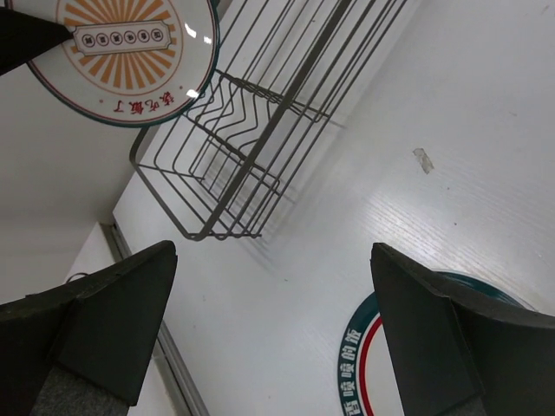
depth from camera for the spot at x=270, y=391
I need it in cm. Approximately 37 cm.
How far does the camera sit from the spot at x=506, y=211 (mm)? Approximately 276 mm.
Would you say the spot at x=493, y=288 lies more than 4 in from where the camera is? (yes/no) Yes.
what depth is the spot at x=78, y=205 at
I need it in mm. Approximately 718 mm.
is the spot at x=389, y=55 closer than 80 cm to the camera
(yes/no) Yes.
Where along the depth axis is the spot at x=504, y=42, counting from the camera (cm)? Approximately 32 cm.
